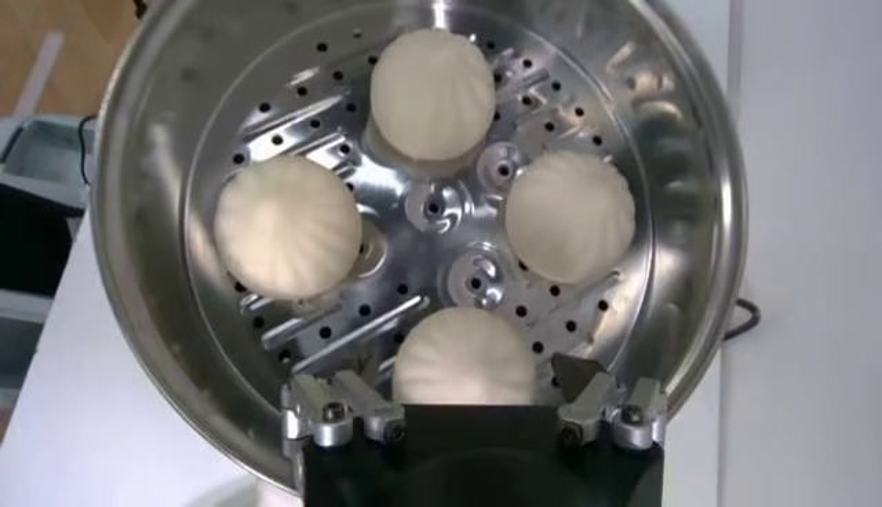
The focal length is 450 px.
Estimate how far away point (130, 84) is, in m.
0.20
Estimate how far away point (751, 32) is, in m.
0.50
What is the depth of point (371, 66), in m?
0.29
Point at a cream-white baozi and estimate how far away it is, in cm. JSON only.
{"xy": [285, 215], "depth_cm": 21.6}
